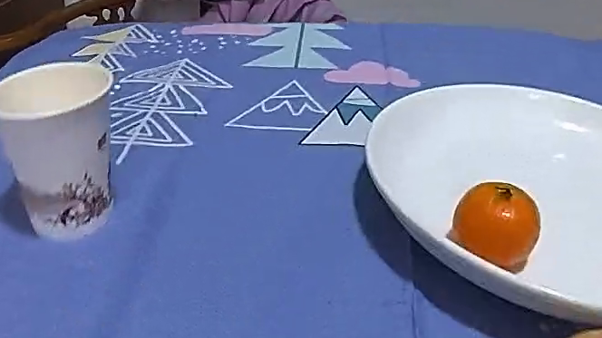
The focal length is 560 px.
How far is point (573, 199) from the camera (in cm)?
35.4
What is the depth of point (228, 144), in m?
0.39
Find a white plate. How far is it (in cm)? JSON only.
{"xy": [592, 130], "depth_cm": 41.7}
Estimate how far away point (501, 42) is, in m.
0.62
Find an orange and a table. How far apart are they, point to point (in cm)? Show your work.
Orange: pixel (497, 222), depth ≈ 26.5 cm
Table: pixel (229, 329), depth ≈ 24.7 cm
Offset in the image plane ≈ 13.5 cm
Depth offset = 26.5 - 24.7 = 1.8 cm
Total distance = √(offset in the image plane² + depth offset²) = √(13.5² + 1.8²) = 13.6 cm
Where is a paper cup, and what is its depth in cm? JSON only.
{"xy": [53, 148], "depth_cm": 25.2}
